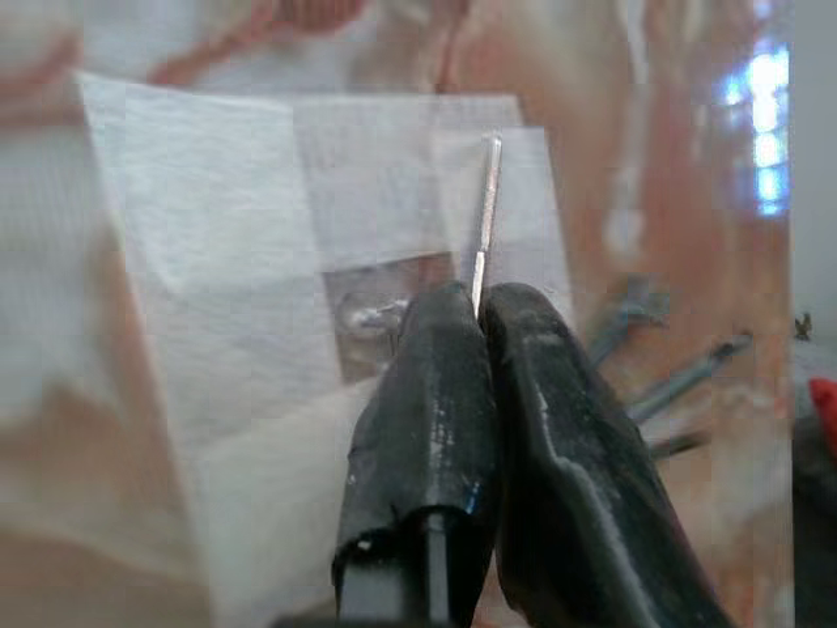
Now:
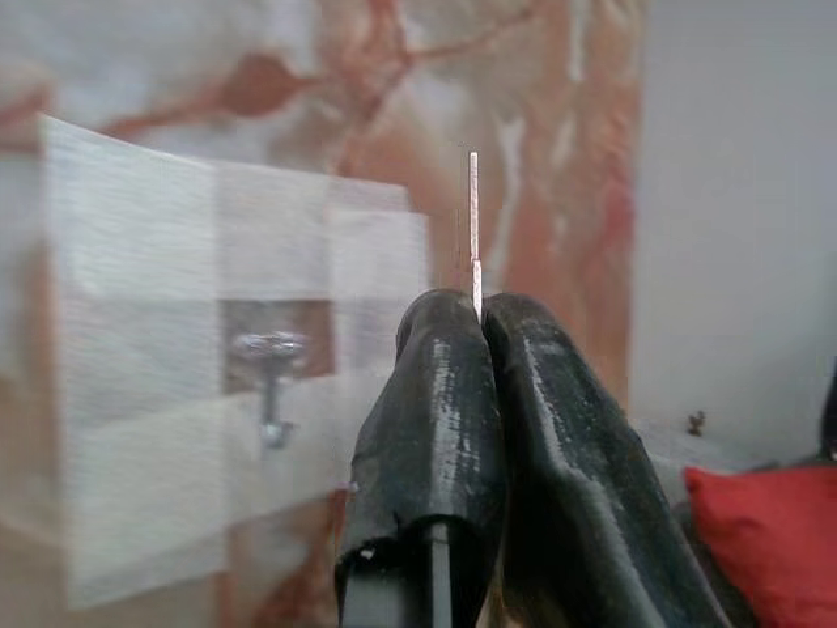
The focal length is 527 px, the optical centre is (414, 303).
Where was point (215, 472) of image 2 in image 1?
hidden
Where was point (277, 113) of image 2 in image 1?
[353, 23]
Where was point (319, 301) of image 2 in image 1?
[434, 255]
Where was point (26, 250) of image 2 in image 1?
[91, 248]
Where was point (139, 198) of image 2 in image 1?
[208, 161]
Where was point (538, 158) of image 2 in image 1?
[667, 35]
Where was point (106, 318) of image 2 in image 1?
[197, 317]
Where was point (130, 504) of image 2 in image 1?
[263, 525]
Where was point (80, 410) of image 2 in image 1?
[189, 429]
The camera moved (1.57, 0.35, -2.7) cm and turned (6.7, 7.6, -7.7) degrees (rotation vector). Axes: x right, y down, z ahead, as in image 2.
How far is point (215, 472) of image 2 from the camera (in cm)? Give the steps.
Match in image 1: hidden, so can't triangulate
Depth by eye ≈ 12.9 cm
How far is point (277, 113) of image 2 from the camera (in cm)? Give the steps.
Match in image 1: (353, 23)
Lens distortion: small
Without the rotation = (353, 23) rotated by (-6.7, -7.6, 7.7) degrees = (319, 83)
Disparity in x = 319 - 277 = 42 px
Pixels from centre = 319 - 414 = -95 px
Depth = (focal length · move right - pixels from centre · move ahead) / disparity = (527 · 1.57 - (-95) · (-2.7)) / 42 = (827.39 - 256.5) / 42 = 570.89 / 42 = 13.6 cm
